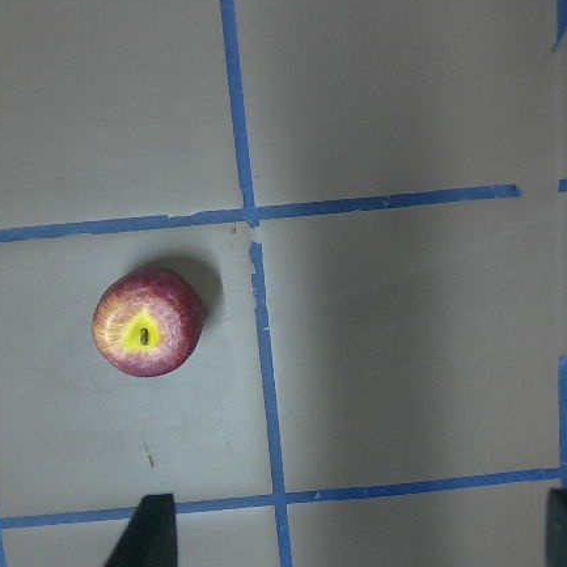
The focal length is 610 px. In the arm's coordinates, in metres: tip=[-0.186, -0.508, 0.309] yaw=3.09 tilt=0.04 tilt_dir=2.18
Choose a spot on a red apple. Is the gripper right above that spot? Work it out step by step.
Red apple: at (147, 321)
Going straight down, the gripper lands at: (318, 300)
Offset right in the picture ≈ -0.118 m
Offset up in the picture ≈ -0.001 m
Picture right, in the arm's axes = (cos(yaw), sin(yaw)) = (cos(3.09), sin(3.09)) = (-0.999, 0.052)
Picture up, in the arm's axes = (-sin(yaw), cos(yaw)) = (-0.052, -0.999)
Move = offset right · picture right + offset up · picture up = -0.118 · (-0.999, 0.052) + (-0.001) · (-0.052, -0.999) = (0.118, -0.005) m
Target = tip + move = (-0.186, -0.508) + (0.118, -0.005) = (-0.068, -0.513) m
Distance to move = √(0.118² + (-0.005)²) = 0.118 m
Lined up (within 0.02 m)? 0.118 ≥ 0.02, so no
